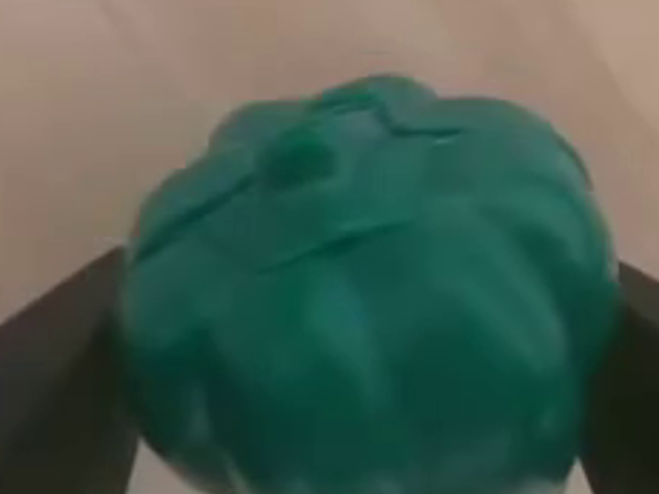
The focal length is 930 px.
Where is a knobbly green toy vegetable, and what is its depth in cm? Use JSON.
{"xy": [369, 332], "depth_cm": 7.8}
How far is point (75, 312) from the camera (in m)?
0.085
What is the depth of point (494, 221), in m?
0.083
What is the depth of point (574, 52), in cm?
12.9
